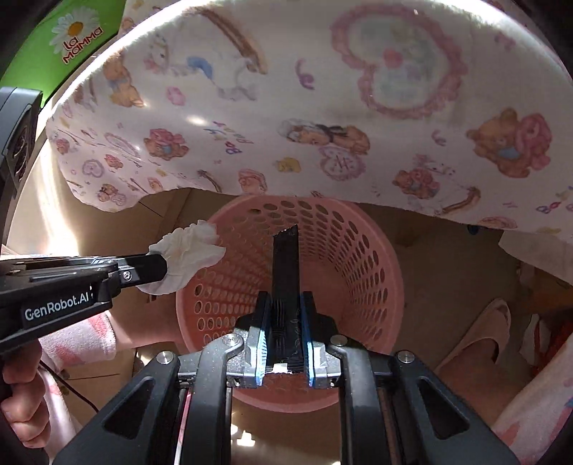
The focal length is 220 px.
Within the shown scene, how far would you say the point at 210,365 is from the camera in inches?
2.49

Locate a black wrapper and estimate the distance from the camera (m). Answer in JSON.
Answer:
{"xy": [285, 258], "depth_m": 0.142}

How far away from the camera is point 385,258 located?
8.01 inches

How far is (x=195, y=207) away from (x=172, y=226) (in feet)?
0.264

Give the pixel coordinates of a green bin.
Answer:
(72, 32)

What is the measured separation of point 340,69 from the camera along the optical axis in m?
0.043

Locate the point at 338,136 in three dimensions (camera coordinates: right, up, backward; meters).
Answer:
(0.021, 0.042, -0.079)

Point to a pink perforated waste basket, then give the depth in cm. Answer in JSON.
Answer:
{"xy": [372, 258], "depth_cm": 23.4}

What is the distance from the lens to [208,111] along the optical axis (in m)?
0.075

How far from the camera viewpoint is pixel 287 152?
107 mm

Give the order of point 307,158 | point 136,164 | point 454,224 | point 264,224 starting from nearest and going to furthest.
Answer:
point 307,158 → point 136,164 → point 264,224 → point 454,224

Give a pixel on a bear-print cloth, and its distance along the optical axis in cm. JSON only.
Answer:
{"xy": [322, 107], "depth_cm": 6.0}

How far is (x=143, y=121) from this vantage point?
85 mm

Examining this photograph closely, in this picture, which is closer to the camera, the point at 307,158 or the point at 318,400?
the point at 307,158

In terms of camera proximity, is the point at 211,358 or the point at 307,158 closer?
the point at 211,358

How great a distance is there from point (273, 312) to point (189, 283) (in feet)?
0.535

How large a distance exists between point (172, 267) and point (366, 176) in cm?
14.2

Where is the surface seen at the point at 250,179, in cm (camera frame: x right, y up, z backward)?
(-2.5, 4.4, -14.9)

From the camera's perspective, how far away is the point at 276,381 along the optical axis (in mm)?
222

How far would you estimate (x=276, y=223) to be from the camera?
0.305m

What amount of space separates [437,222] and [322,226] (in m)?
0.290
